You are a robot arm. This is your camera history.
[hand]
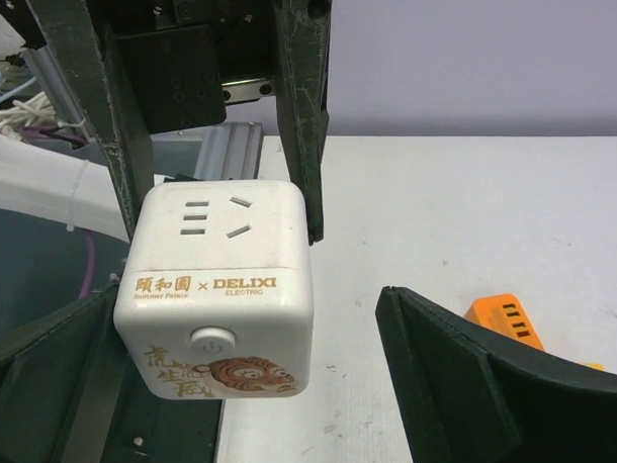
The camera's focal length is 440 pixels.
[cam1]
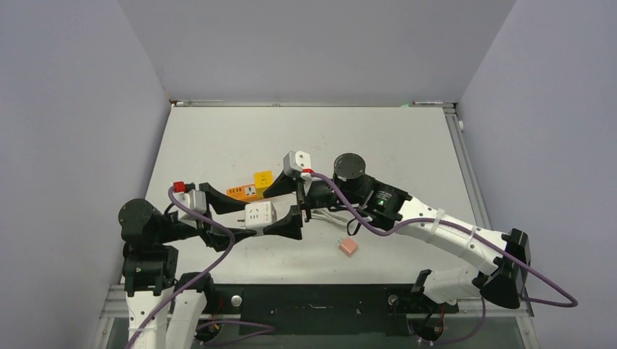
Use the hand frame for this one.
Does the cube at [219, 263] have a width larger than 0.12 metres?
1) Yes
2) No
2
